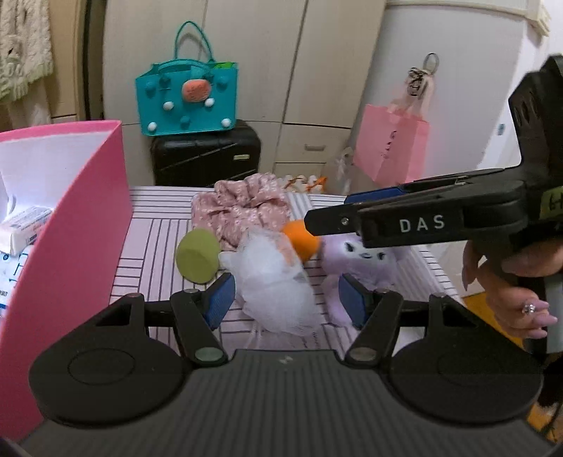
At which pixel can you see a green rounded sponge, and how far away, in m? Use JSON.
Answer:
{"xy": [197, 254], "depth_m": 0.204}

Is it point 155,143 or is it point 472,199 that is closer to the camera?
point 472,199

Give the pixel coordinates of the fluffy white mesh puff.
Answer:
[272,284]

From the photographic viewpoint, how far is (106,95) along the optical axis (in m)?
0.68

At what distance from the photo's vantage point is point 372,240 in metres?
0.12

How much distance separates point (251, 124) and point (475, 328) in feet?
3.33

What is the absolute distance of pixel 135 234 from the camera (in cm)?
24.2

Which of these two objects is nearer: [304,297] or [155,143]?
[304,297]

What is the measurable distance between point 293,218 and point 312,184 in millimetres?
883

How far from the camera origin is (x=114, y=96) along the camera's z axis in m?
0.70

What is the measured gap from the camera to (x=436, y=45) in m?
0.62

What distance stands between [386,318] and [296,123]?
104.6 cm

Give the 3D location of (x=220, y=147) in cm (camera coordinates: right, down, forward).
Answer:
(-19.0, -21.2, 76.0)

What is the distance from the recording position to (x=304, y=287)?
180 millimetres

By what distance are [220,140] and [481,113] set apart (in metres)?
0.77

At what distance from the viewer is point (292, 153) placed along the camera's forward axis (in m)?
1.13

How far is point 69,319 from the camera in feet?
0.34

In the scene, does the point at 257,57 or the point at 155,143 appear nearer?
the point at 155,143

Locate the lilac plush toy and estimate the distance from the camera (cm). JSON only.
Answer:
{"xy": [365, 257], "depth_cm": 23.1}

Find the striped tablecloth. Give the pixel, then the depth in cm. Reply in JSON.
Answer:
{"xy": [155, 224], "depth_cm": 25.8}

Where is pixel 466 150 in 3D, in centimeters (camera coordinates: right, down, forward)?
(51.1, -18.6, 58.8)
